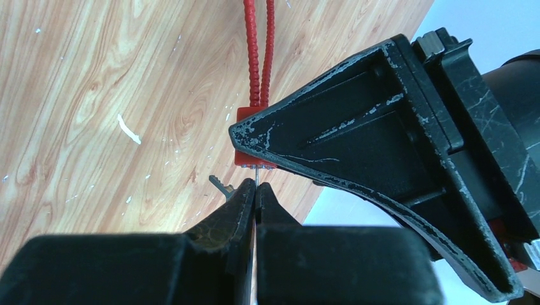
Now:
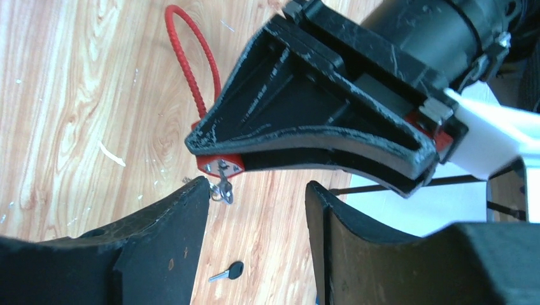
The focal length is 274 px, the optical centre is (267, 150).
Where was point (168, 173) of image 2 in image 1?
[181, 154]
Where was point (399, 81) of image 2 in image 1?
moved
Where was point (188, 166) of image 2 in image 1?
[202, 149]
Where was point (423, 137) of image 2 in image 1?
moved
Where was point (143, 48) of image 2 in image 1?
[194, 11]
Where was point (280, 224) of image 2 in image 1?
hidden
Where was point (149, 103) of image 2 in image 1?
[182, 78]
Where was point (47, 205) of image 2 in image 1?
[47, 181]
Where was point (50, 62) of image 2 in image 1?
[82, 11]
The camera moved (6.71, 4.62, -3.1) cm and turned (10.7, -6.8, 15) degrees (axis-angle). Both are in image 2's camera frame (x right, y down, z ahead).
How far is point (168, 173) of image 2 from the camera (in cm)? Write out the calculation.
Match in image 1: (181, 154)
Lens distortion: small
Without the rotation = (181, 154) rotated by (-10.7, 6.8, -15) degrees = (224, 223)
Disparity in x = 224 − 168 = 56 px
Pixels from centre = 224 − 267 = -43 px
Depth = (focal length × move right − pixels from centre × move ahead) ÷ disparity = (274 × 6.71 − (-43) × (-3.1)) ÷ 56 = (1838.54 − 133.3) ÷ 56 = 1705.24 ÷ 56 = 30.5 cm
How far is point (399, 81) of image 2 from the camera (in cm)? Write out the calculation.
Match in image 1: it moved, so can't triangulate
Estimated depth ≈ 10.4 cm
